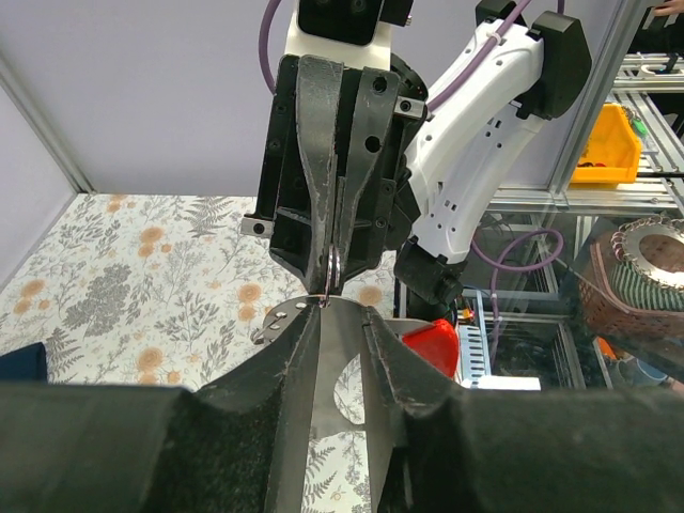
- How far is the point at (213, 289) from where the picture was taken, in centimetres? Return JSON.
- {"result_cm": 71.2}
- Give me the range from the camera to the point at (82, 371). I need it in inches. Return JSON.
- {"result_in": 24.6}
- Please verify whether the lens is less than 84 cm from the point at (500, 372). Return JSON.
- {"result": true}
